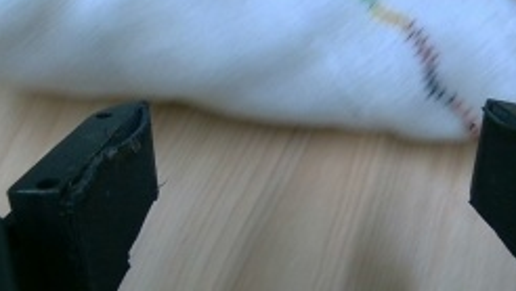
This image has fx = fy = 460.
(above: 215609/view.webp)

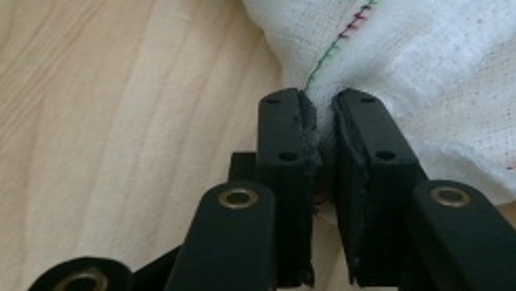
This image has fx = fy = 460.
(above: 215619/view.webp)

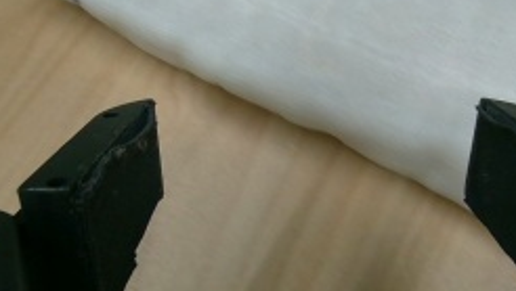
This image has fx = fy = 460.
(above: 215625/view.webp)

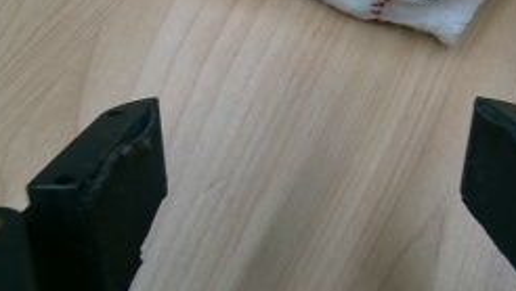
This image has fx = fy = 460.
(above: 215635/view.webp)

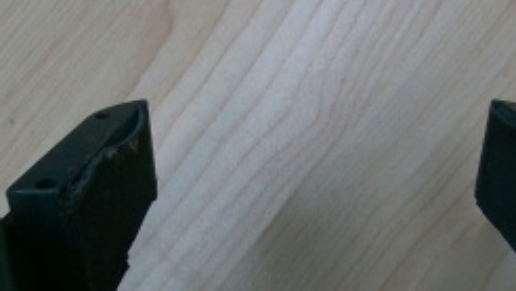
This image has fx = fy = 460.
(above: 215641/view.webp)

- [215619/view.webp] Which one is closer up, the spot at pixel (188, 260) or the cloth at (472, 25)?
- Pretty sure it's the spot at pixel (188, 260).
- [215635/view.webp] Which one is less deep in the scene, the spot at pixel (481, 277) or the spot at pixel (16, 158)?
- Closer: the spot at pixel (481, 277)
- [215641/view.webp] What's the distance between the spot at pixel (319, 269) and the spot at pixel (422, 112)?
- Straight line: 0.050m.
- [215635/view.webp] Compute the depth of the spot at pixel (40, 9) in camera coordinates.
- I'd say 0.182m.
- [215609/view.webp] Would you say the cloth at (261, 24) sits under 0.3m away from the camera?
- Yep.
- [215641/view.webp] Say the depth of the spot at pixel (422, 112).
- Around 0.121m.
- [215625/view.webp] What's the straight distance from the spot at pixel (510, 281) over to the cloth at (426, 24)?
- The distance is about 0.085m.
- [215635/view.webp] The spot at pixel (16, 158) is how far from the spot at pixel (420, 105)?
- I get 0.134m.
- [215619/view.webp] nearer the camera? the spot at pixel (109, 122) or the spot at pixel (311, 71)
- Should be the spot at pixel (311, 71).
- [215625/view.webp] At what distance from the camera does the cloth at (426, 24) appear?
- Around 0.150m.
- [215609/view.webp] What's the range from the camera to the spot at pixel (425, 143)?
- Its depth is about 0.144m.
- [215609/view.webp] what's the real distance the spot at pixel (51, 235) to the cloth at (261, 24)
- They're about 0.079m apart.
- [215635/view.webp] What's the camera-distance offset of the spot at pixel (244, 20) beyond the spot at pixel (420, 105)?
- Looks like 0.023m.
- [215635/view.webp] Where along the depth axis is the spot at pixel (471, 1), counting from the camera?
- The depth is 0.145m.
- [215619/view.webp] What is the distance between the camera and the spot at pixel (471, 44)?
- Its depth is about 0.101m.
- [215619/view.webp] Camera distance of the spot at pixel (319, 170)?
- Somewhere near 0.101m.
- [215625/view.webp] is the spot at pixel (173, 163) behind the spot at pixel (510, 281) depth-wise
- Yep.
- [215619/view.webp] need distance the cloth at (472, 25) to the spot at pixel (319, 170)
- Roughly 0.049m.
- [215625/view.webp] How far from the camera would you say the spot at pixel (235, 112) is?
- 0.160m.
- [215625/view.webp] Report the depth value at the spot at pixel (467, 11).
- The depth is 0.152m.
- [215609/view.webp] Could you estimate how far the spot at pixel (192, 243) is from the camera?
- The depth is 0.133m.
